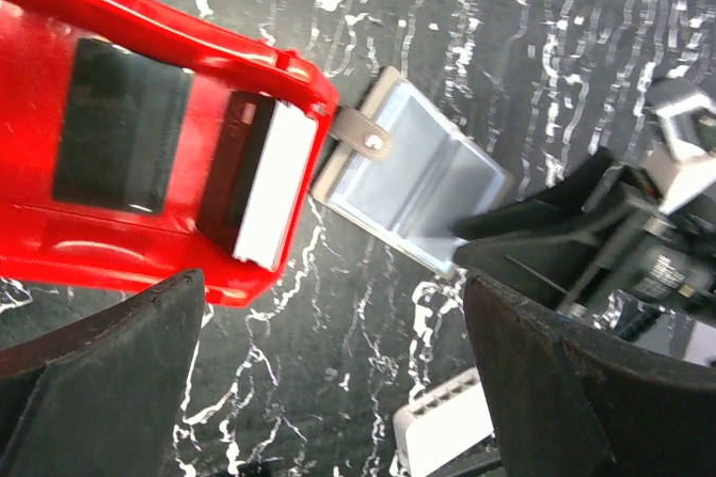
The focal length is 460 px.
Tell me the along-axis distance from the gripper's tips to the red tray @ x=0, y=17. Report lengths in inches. 5 in
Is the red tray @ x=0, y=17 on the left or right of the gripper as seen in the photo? left
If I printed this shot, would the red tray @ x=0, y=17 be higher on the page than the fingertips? yes
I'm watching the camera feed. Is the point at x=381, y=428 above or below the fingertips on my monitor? below
